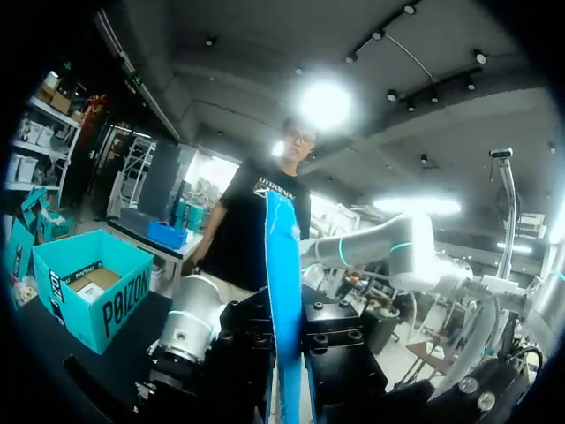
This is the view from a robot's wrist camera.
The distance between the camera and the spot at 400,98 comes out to 5.1 feet.
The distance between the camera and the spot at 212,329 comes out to 1.0 feet.
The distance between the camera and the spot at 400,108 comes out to 5.5 feet.
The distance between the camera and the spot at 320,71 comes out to 5.7 feet.
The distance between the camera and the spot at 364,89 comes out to 5.6 feet.
